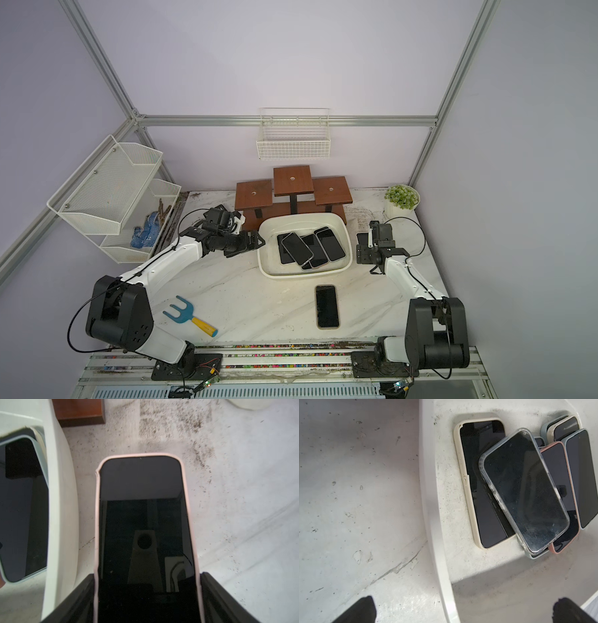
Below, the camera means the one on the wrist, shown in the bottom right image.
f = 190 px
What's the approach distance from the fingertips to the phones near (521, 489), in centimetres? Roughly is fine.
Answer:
Approximately 16 centimetres.
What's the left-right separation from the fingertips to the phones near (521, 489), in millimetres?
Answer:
From here, 72 millimetres right.
